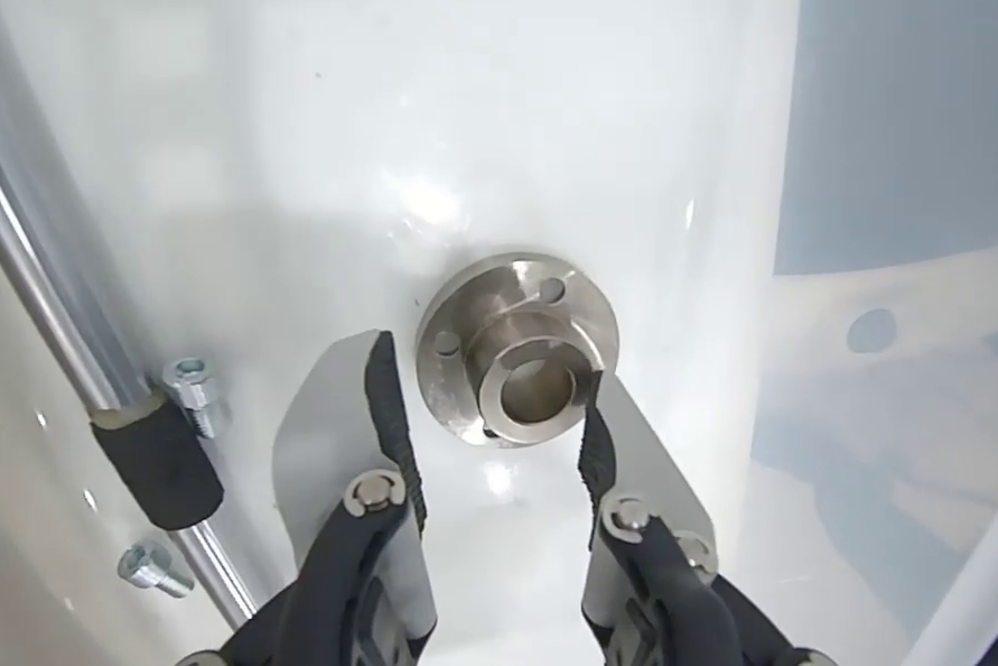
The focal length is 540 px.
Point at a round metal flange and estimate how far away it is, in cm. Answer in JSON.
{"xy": [513, 338], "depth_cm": 12.9}
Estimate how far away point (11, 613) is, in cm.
15.9
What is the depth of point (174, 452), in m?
0.130
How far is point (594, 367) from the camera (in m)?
0.142
